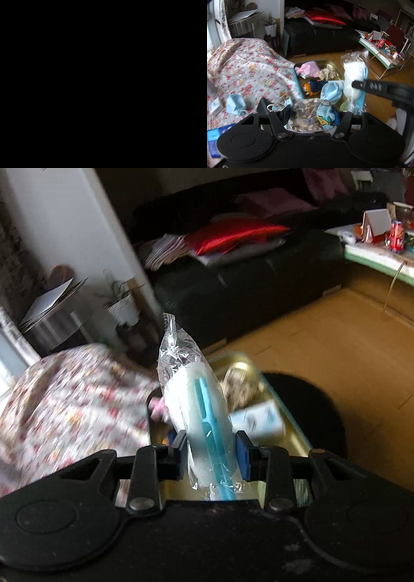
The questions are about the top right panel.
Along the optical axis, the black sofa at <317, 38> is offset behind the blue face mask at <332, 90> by 62.0 cm.
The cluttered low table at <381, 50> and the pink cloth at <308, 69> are 111.7 cm apart.
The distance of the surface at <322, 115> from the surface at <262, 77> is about 34.1 cm.
